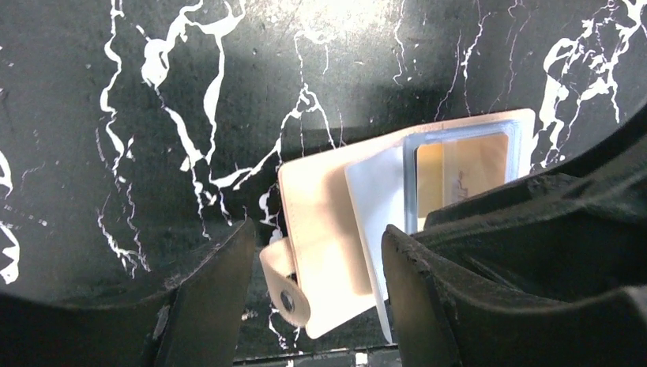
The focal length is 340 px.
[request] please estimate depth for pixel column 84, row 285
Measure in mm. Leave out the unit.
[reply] 186
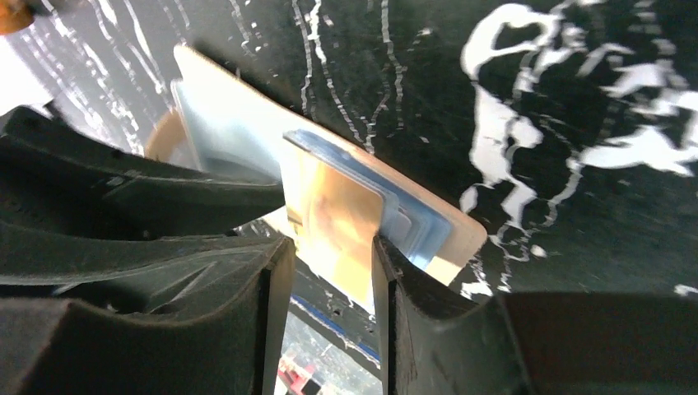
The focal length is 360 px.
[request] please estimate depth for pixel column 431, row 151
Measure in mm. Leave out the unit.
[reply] 115
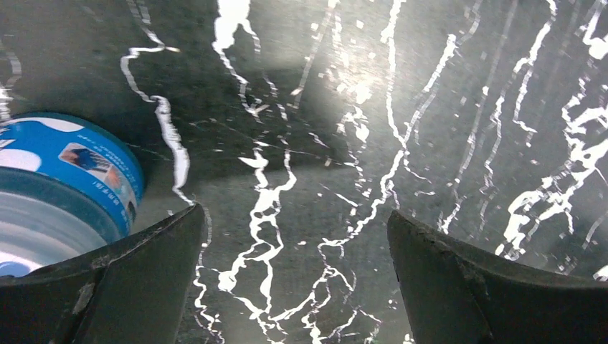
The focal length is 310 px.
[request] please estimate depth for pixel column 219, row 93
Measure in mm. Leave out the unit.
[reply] 135
